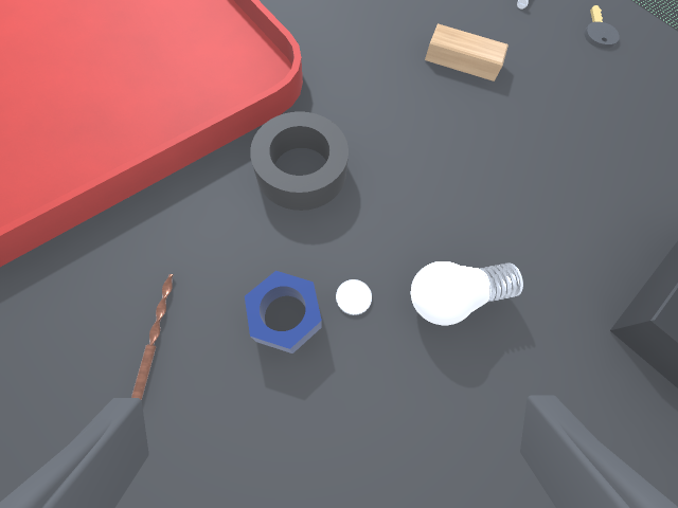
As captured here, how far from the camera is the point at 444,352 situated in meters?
0.181

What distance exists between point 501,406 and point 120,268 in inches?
7.81

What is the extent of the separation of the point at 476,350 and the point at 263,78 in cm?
20.3

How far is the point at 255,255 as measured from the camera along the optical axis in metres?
0.196

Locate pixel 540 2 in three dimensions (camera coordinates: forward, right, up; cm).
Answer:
(28.0, 15.1, 18.9)

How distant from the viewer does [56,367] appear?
172 mm

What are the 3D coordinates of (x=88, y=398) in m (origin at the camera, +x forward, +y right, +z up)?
(0.167, -0.112, -0.065)

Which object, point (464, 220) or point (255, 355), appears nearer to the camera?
point (255, 355)

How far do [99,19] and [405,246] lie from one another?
0.833 feet

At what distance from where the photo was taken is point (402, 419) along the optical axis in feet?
0.556

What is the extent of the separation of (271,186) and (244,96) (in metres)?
0.078

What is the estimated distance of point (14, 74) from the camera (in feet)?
0.754

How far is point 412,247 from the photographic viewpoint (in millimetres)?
202

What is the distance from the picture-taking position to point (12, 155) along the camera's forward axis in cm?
20.9

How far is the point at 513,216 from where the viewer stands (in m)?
0.211

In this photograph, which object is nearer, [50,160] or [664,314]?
[664,314]
